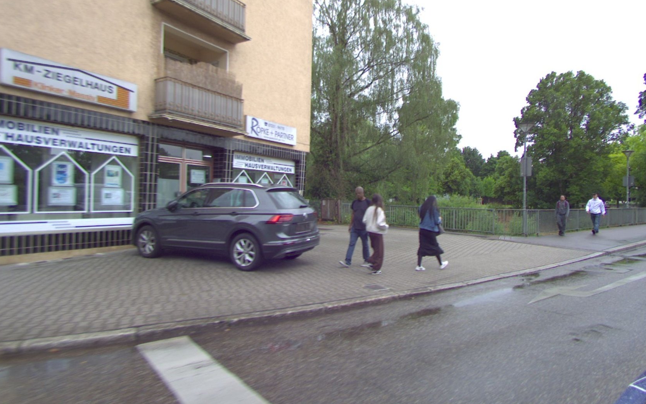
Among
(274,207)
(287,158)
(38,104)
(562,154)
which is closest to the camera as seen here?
(274,207)

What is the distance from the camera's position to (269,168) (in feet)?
46.5

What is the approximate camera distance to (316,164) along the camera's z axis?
87.7ft

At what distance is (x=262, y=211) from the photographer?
7.24 meters

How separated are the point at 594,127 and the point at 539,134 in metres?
8.07

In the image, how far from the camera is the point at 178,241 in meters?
8.14

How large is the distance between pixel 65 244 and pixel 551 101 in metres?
66.5

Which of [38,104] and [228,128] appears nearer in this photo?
[38,104]

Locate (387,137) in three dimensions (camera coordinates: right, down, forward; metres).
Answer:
(4.82, -4.56, 28.29)

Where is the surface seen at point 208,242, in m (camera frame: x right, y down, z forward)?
(-2.27, 0.77, 7.71)

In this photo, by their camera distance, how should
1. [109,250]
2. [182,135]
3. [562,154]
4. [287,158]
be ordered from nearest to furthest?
[109,250] < [182,135] < [287,158] < [562,154]

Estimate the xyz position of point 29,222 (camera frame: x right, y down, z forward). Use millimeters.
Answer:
(-6048, 409, 8112)

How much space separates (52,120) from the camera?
835 centimetres

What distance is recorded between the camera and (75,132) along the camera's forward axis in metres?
8.83

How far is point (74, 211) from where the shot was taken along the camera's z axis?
29.1 feet

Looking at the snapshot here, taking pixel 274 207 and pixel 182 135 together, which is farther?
pixel 182 135

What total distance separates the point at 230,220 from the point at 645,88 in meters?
62.4

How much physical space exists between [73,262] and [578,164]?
60733 millimetres

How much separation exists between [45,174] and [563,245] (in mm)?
14183

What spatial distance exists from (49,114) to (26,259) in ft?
9.55

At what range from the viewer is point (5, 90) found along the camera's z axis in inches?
296

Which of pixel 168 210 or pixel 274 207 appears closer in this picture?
pixel 274 207

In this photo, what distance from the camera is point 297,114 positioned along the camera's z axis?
14940 mm
